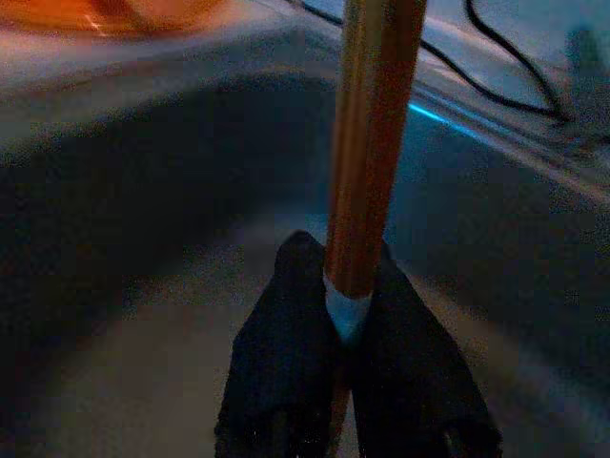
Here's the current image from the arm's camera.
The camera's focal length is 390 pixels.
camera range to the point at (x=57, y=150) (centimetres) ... 18.5
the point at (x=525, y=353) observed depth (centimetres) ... 33.7
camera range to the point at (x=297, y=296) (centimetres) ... 6.7
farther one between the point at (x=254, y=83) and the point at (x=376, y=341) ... point at (x=254, y=83)
